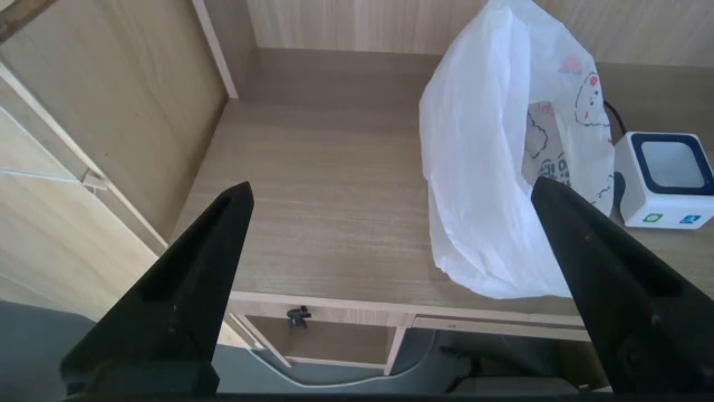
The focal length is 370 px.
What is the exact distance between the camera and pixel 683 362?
2.63 inches

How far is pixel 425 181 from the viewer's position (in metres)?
0.515

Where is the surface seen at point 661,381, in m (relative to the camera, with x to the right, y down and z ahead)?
(0.060, 0.033, 0.072)

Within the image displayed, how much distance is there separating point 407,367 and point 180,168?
819 millimetres

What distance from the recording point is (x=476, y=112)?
359 millimetres

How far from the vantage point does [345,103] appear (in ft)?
1.993

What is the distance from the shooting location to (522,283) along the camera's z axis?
345 millimetres

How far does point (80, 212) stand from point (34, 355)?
1.022 m

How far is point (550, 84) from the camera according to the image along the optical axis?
496mm

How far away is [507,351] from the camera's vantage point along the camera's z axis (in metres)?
1.069

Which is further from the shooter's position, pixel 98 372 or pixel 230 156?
pixel 230 156

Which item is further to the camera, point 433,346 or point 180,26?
point 433,346

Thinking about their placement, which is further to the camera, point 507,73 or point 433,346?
point 433,346

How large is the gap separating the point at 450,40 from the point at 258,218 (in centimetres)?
45.0

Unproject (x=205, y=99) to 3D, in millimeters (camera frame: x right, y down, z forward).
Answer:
(-222, -167, 565)

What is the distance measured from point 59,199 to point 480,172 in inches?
18.19

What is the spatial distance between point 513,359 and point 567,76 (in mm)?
846

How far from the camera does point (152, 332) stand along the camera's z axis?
74 mm

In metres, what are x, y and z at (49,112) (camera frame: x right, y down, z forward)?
(-0.269, -0.088, 0.333)

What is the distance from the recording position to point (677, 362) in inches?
2.66

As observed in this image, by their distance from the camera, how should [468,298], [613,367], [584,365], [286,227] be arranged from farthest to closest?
[584,365]
[286,227]
[468,298]
[613,367]

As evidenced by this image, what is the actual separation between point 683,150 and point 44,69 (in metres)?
0.696

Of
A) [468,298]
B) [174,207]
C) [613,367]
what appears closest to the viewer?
[613,367]
